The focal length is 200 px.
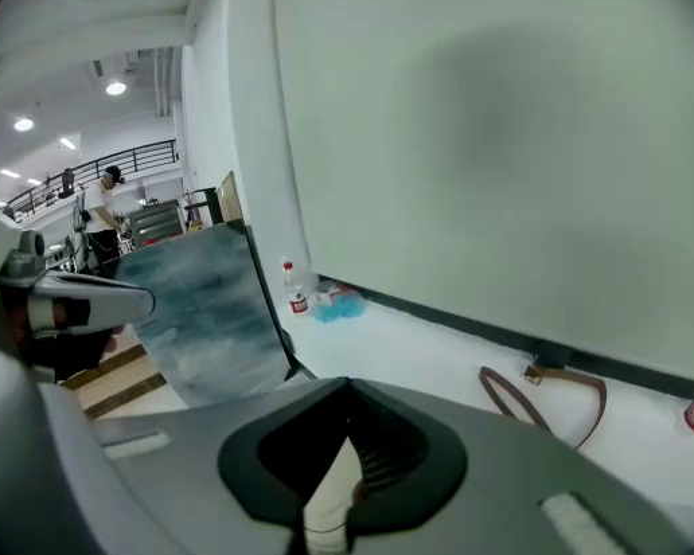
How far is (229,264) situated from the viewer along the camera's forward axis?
0.692 meters

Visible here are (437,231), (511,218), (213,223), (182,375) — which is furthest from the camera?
(213,223)

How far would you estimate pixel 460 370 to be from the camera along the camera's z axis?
43.9cm

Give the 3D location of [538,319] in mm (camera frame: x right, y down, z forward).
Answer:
(394, 85, 318)

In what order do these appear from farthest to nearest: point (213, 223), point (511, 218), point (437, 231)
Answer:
point (213, 223)
point (437, 231)
point (511, 218)

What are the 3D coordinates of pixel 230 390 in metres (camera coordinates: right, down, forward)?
(-0.521, 0.503, 0.767)

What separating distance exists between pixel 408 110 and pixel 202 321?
2.963 feet

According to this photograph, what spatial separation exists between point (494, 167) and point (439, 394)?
18.87 inches

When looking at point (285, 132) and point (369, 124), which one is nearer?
point (369, 124)

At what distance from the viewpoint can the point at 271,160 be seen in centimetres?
70.3

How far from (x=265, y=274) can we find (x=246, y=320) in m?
0.205

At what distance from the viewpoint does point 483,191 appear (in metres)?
0.327

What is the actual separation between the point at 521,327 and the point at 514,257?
0.520 ft

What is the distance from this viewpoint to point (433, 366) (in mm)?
471

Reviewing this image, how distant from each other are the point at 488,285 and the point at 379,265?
0.307m

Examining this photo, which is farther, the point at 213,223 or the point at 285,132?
the point at 213,223

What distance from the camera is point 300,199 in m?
0.793

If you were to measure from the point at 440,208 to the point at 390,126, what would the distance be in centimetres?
22.7

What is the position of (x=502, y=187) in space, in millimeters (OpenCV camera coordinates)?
(282, -166, 297)

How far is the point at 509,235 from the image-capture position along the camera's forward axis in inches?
12.67

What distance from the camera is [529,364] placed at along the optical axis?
38.3cm

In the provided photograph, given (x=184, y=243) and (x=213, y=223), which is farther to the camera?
(x=213, y=223)

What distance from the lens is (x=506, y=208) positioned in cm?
30.8
